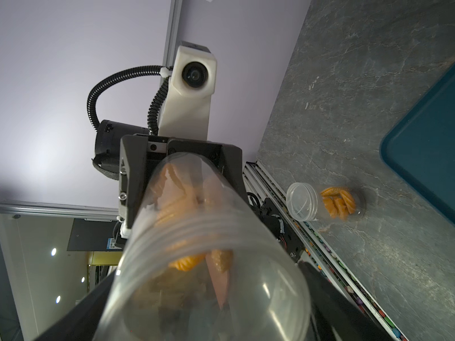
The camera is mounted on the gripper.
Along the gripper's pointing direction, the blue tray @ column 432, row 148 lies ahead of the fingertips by 19.2 centimeters.
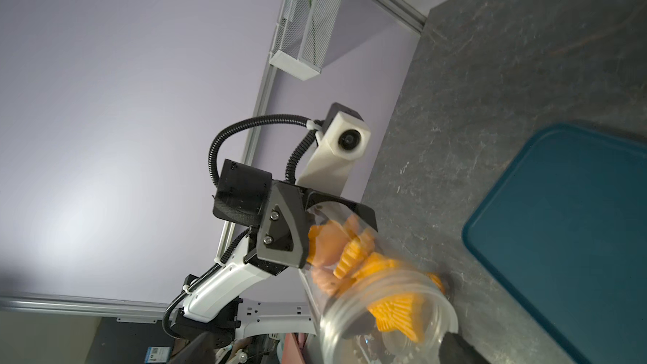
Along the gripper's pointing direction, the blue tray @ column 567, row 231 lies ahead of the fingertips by 21.5 centimeters.
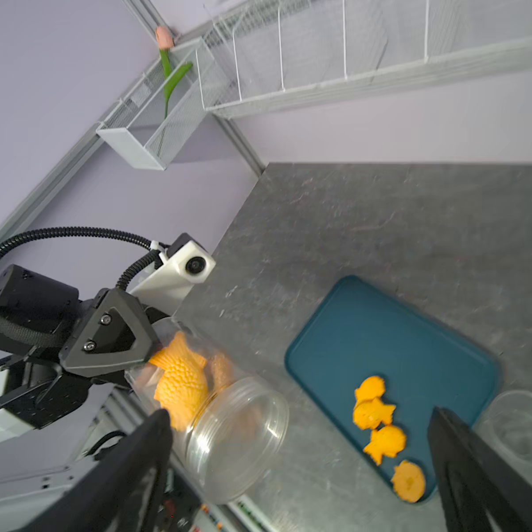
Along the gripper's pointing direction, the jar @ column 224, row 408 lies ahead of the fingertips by 5.9 centimeters.
